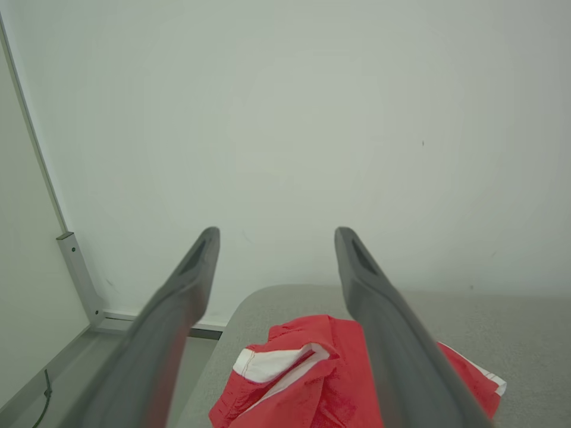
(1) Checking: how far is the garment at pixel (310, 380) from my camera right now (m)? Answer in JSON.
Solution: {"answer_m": 0.265}
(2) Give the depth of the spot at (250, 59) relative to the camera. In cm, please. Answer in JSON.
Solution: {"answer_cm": 56.7}
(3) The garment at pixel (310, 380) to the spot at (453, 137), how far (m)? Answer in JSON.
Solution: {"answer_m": 0.500}
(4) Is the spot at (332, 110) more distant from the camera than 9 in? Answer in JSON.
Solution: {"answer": true}
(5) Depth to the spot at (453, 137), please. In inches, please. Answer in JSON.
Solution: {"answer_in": 21.6}
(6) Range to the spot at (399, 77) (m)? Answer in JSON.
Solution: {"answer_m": 0.530}
